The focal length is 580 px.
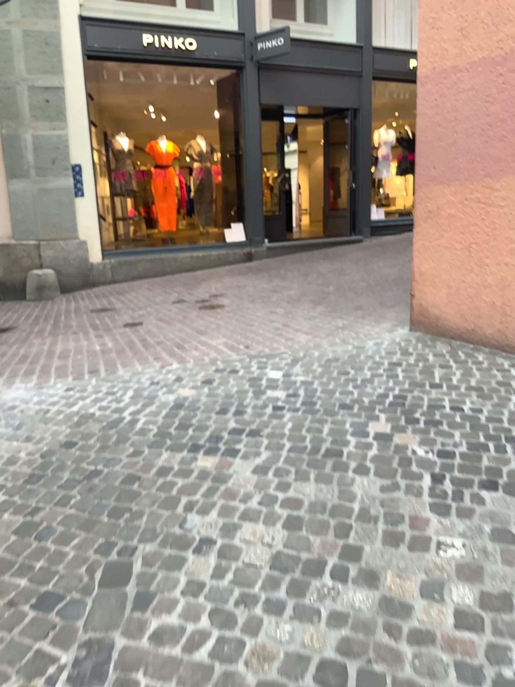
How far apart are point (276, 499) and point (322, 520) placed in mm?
235

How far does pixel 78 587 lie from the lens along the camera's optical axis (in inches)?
80.4

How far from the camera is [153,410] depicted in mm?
3316

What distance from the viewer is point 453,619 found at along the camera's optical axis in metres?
1.79

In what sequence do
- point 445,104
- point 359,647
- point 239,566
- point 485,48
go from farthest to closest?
point 445,104, point 485,48, point 239,566, point 359,647

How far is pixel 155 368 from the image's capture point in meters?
3.98

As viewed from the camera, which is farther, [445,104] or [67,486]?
[445,104]

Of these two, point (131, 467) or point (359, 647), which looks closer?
point (359, 647)

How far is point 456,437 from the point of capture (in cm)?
281

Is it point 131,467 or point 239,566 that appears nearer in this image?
point 239,566

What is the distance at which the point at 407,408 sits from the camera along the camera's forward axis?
3154 mm

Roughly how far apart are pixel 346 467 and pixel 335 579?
0.70 m

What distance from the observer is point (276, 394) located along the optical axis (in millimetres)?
3436

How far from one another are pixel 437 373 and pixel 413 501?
4.61ft

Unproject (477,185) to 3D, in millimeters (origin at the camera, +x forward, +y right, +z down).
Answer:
(3834, 1464, -998)

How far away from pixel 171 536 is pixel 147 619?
0.41m

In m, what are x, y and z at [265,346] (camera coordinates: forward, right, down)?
(4.32, 0.07, 0.08)

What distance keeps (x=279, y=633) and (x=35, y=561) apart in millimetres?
989

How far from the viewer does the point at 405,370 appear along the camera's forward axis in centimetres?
367

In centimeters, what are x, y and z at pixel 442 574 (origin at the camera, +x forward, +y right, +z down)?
(197, 64, 81)

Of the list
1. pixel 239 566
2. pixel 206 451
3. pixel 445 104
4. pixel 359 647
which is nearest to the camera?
pixel 359 647

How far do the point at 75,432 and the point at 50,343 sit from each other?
185 cm

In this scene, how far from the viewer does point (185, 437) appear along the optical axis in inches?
118
